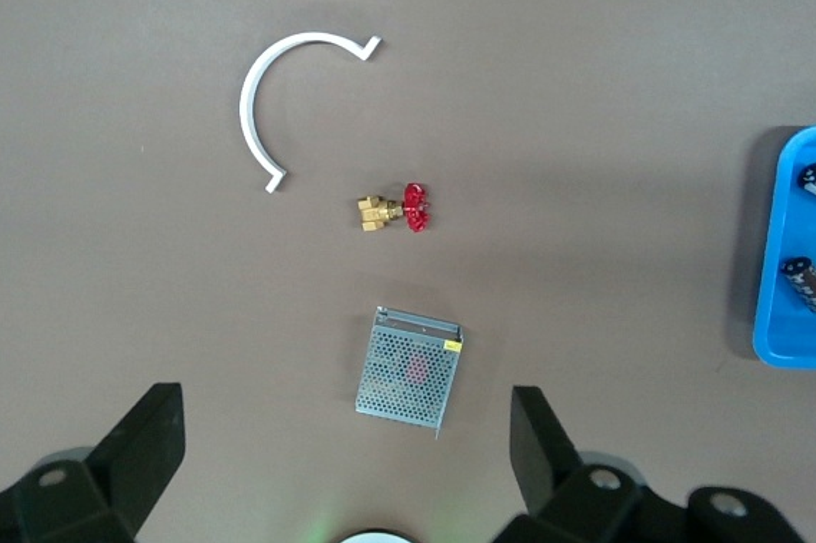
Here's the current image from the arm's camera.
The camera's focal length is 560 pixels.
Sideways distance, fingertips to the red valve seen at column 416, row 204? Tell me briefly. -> Probably 1.8 inches right.
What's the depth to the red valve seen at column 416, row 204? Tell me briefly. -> Approximately 22.7 inches.
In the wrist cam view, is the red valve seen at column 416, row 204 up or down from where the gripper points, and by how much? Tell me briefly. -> Jog 1.1 inches up.
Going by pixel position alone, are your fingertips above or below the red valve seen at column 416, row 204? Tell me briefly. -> In the photo, the fingertips are below the red valve seen at column 416, row 204.
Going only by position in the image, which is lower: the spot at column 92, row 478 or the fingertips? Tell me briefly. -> In the image, the spot at column 92, row 478 appears lower than the fingertips.
